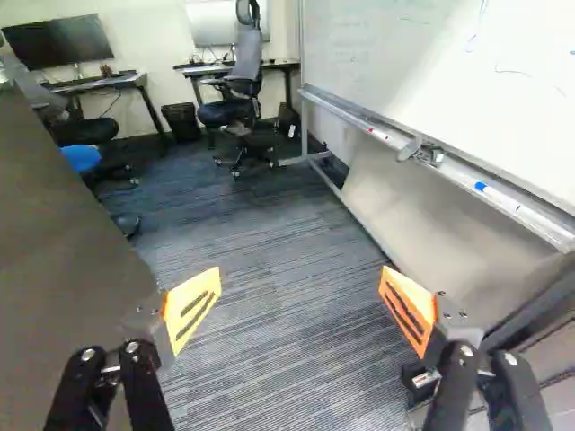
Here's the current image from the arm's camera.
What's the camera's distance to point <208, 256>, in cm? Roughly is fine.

134 cm

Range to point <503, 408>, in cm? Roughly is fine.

9 cm

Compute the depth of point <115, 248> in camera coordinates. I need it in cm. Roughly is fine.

91 cm

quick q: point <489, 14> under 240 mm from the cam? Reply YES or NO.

NO

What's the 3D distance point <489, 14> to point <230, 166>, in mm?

2071 mm

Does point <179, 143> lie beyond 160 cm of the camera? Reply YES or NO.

YES

